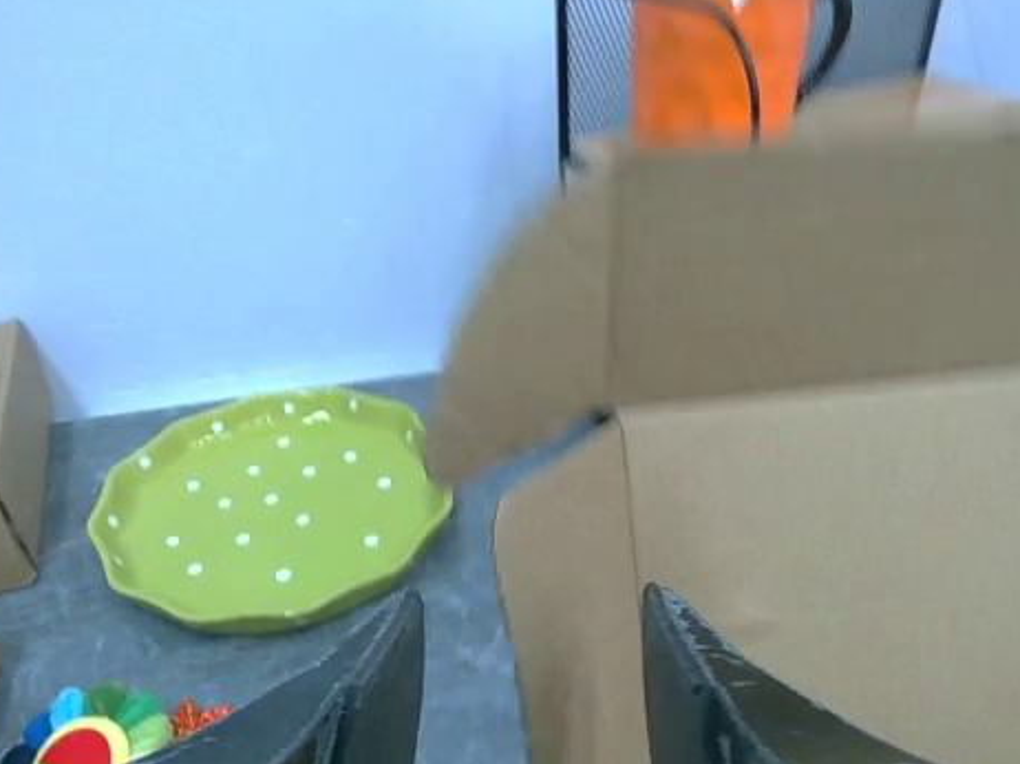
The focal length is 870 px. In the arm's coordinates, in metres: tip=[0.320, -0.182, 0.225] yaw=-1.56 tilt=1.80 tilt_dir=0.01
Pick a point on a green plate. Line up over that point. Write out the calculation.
Green plate: pixel (274, 511)
Going straight down, the gripper lands: below the image
Error right in the image: about -0.147 m
Error up in the image: about 0.276 m
Image right, in the arm's axes = (cos(yaw), sin(yaw)) = (cos(-1.56), sin(-1.56)) = (0.011, -1.000)
Image up, in the arm's axes = (-sin(yaw), cos(yaw)) = (1.000, 0.011)
Move = error right * image right + error up * image up = -0.147 * (0.011, -1.000) + 0.276 * (1.000, 0.011) = (0.274, 0.150) m
New position = tip + move = (0.320, -0.182) + (0.274, 0.150) = (0.594, -0.032) m
Length of the move = sqrt(0.274^2 + 0.150^2) = 0.312 m
Lined up before moving (within 0.02 m)? 0.312 >= 0.02, so no
